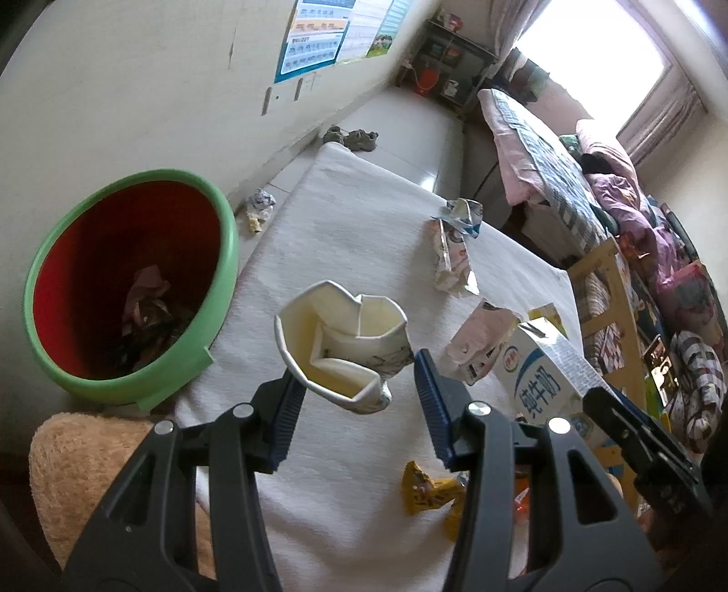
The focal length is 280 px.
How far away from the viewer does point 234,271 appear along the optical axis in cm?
20.9

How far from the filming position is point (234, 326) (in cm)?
21.6

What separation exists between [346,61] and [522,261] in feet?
3.437

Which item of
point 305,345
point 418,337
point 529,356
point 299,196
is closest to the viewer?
point 305,345

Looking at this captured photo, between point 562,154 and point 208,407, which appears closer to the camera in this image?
point 208,407

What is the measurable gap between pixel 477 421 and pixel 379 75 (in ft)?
6.504

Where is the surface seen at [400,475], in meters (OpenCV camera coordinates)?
(0.033, 0.165, 0.201)

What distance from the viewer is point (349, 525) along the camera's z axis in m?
0.164

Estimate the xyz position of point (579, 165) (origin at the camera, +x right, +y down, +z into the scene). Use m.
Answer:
(1.412, -0.781, 1.289)

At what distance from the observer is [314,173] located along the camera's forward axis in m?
0.343

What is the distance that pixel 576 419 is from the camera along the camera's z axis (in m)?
0.115

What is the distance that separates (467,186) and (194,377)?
1.265 meters

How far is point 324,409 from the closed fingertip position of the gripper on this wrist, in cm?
10.9

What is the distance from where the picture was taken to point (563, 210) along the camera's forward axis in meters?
0.583

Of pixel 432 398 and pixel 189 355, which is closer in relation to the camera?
pixel 432 398

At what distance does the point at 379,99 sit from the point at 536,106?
1.675m

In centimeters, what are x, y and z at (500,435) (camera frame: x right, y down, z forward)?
(3.7, 4.0, 6.1)

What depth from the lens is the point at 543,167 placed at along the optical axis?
0.669m

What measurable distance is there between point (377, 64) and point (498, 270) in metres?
1.546

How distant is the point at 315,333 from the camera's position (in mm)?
86

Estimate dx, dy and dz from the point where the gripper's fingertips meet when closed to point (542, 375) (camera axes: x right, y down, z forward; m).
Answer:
(0.118, 0.024, 0.020)

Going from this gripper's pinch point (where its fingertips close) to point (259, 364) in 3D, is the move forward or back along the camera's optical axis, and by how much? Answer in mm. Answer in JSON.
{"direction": "forward", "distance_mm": 79}

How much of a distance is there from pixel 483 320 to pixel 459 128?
87.81 inches

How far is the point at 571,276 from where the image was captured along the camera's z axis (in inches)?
26.23

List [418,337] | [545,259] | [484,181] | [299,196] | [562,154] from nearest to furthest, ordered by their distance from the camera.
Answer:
[418,337] → [299,196] → [545,259] → [484,181] → [562,154]

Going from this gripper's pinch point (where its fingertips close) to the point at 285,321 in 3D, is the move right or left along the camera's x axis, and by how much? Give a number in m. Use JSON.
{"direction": "left", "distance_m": 0.023}

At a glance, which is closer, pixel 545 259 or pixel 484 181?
pixel 545 259
